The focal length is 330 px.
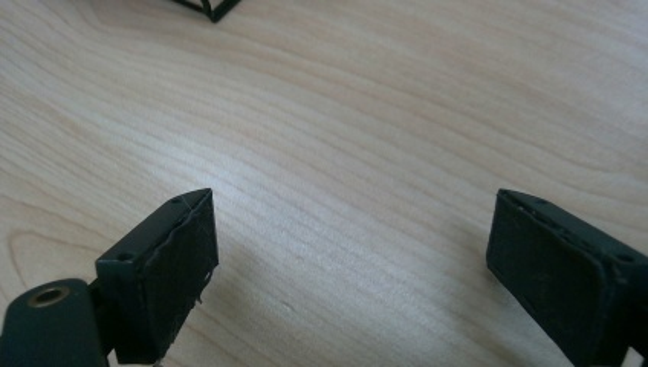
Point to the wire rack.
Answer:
[208,8]

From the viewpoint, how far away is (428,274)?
99mm

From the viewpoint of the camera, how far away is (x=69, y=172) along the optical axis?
0.12m

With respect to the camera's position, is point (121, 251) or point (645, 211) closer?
point (121, 251)

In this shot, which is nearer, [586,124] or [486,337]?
[486,337]

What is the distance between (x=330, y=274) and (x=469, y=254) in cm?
4.3

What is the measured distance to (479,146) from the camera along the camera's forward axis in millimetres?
118

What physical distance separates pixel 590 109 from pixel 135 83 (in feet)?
0.60

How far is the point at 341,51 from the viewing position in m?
0.14

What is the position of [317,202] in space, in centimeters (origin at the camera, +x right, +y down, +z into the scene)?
(-0.2, 0.7, 11.1)

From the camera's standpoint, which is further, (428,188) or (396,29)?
(396,29)

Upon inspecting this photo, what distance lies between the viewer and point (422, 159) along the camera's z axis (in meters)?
0.12

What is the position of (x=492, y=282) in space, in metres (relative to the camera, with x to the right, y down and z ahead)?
(0.051, 0.030, 0.099)

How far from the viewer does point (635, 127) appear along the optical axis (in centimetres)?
11.9

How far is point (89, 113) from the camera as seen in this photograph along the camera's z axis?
134 mm

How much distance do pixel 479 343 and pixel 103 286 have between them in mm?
92

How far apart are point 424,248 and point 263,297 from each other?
0.167 ft

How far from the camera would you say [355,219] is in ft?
0.35
